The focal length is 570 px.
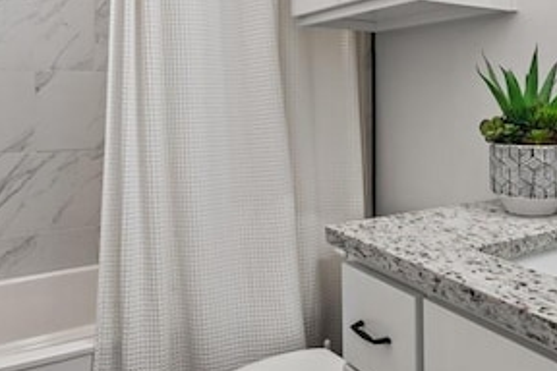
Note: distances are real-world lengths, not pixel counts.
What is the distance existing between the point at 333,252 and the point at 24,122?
1.25m

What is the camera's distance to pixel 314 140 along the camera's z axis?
5.92 feet

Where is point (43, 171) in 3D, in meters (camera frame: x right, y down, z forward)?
(-0.83, -0.07, 2.34)

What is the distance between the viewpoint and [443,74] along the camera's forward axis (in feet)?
5.01

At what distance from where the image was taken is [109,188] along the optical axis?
1604 mm

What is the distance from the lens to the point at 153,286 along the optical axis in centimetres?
163

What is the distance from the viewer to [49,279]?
2.37 meters

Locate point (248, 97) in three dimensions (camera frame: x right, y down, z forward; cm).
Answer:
(-8, -25, 165)

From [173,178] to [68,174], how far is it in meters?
0.90

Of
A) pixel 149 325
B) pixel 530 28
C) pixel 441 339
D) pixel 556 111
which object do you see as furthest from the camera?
pixel 149 325

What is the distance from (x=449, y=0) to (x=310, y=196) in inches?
32.1

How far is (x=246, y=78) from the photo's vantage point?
1647 mm

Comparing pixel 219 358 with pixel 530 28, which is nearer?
pixel 530 28

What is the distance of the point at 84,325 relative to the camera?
7.85 feet

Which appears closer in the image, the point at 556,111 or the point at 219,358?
the point at 556,111

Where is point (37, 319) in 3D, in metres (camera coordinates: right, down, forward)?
(-0.83, 0.46, 2.38)

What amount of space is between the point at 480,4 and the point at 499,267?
706 millimetres

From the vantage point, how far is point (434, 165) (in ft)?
5.30

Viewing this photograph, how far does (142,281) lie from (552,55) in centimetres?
116

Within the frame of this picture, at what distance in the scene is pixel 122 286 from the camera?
161cm

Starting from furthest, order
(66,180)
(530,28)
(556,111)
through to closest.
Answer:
(66,180) → (530,28) → (556,111)

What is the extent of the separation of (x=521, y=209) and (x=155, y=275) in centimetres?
97

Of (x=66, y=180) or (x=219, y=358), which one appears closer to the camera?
(x=219, y=358)
